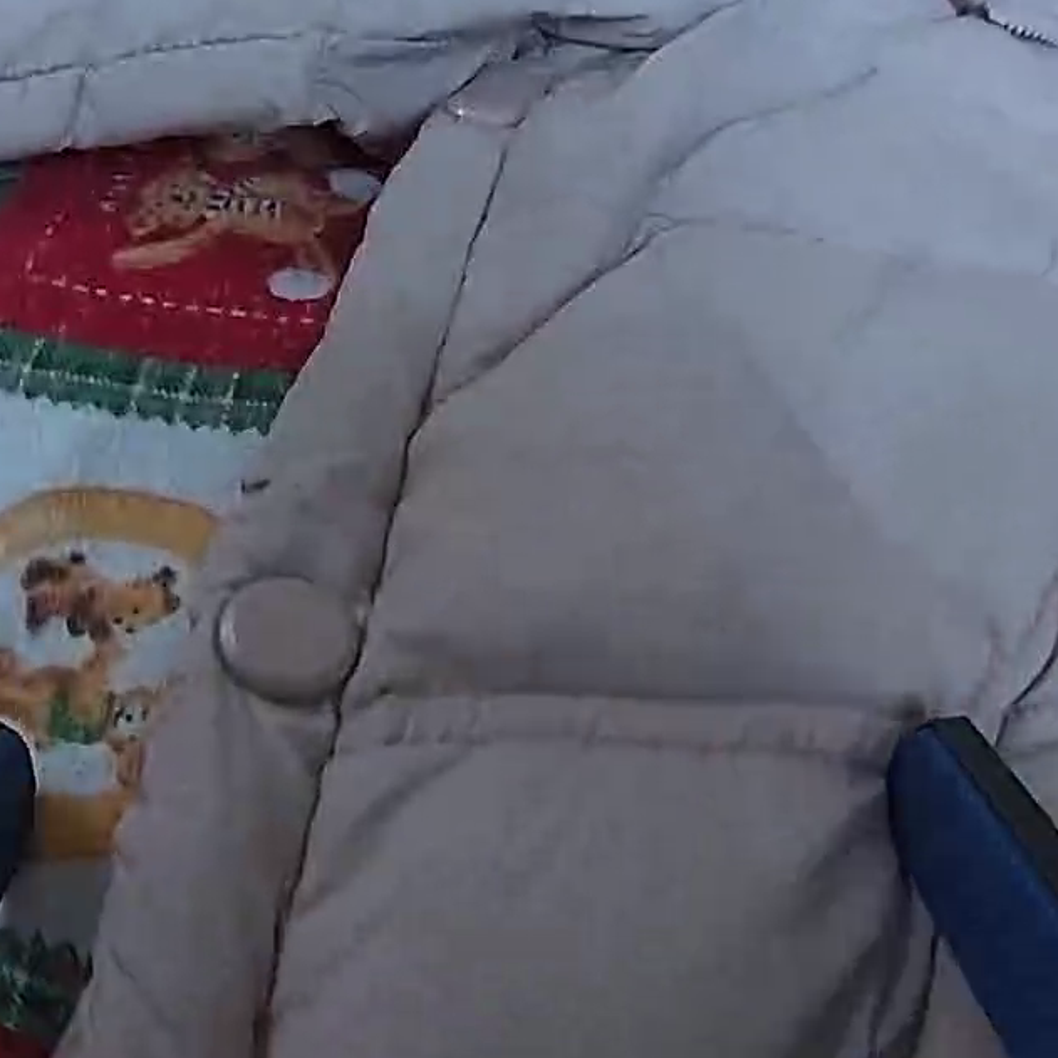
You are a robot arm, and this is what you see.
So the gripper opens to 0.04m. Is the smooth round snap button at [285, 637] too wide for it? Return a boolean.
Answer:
false
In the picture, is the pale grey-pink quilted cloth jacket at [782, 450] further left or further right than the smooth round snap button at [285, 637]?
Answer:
right
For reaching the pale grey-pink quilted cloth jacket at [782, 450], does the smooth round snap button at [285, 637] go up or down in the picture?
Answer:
up
